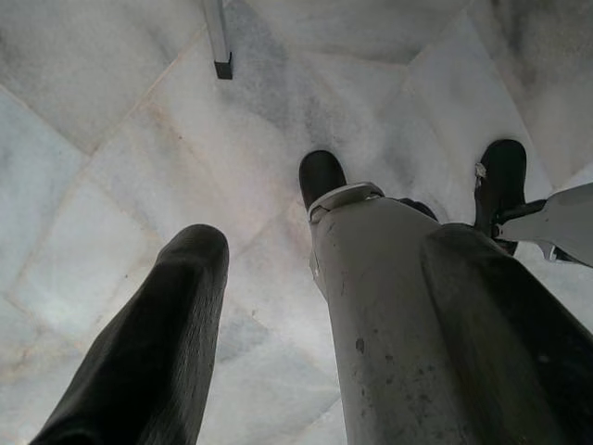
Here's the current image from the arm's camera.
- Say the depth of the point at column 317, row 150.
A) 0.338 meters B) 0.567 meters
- B) 0.567 meters
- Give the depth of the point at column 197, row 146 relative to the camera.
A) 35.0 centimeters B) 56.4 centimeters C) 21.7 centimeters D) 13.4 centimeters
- B) 56.4 centimeters
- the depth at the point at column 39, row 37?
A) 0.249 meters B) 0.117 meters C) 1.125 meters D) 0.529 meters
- D) 0.529 meters
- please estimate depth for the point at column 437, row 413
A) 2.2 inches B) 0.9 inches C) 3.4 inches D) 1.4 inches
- C) 3.4 inches
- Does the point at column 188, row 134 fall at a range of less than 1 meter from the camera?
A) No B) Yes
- B) Yes
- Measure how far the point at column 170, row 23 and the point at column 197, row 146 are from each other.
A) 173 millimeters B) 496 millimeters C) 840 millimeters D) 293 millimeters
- A) 173 millimeters
